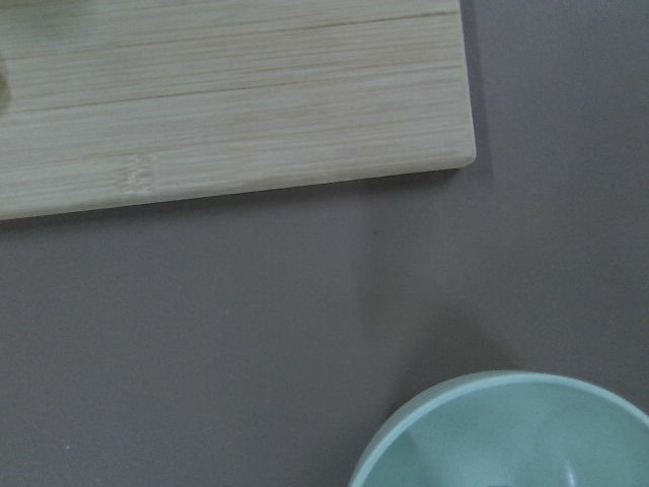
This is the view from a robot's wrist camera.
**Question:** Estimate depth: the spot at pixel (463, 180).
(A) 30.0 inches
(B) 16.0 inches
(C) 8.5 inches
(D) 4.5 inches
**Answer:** C

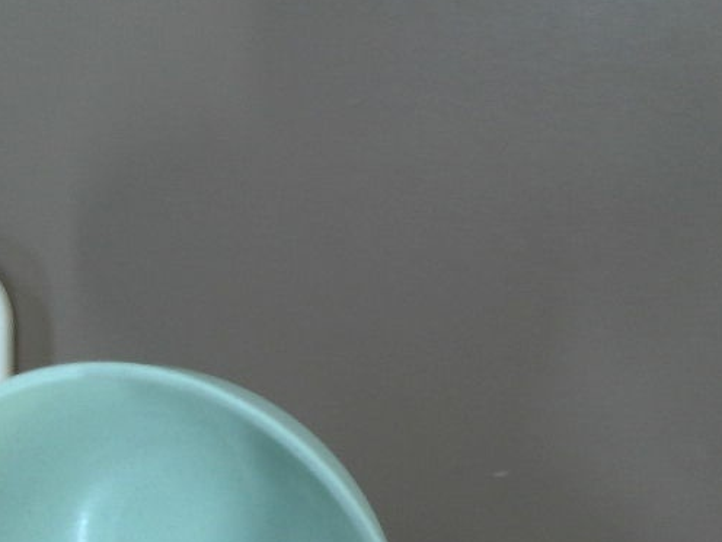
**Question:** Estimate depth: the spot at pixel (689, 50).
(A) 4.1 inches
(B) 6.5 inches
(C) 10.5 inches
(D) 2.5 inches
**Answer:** C

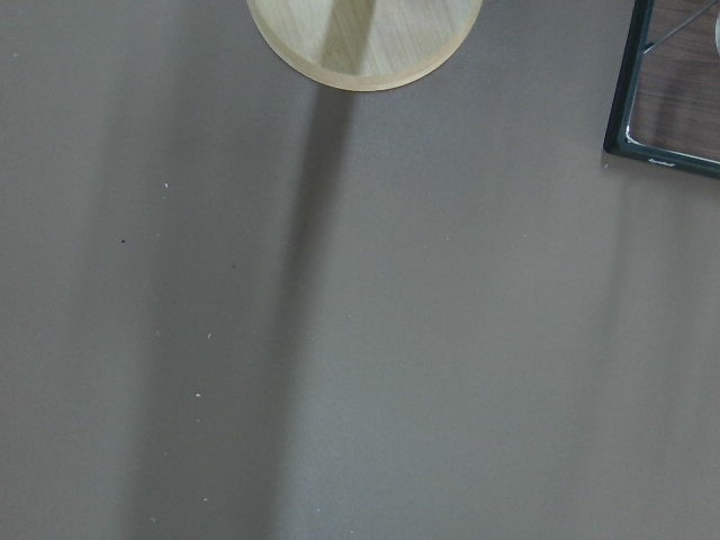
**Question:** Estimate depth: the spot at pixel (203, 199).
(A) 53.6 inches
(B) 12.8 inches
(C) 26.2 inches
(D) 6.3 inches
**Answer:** B

